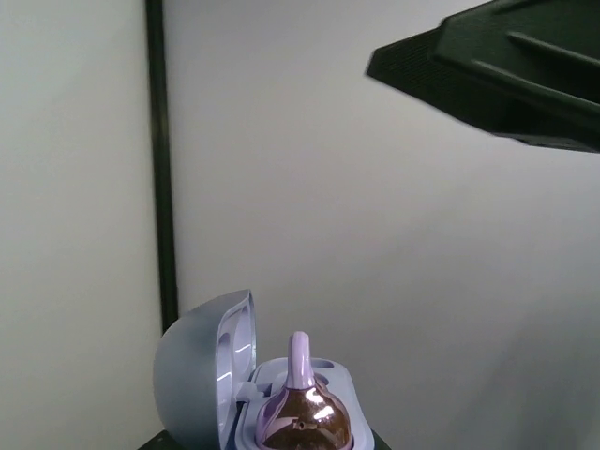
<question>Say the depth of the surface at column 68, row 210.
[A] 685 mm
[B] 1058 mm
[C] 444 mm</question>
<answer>[A] 685 mm</answer>
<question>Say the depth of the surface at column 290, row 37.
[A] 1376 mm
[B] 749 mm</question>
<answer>[B] 749 mm</answer>
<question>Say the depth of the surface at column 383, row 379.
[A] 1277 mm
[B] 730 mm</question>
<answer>[B] 730 mm</answer>
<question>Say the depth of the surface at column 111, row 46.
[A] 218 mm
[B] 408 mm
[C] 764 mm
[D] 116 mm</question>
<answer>[C] 764 mm</answer>
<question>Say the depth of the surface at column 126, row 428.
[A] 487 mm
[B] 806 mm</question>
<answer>[B] 806 mm</answer>
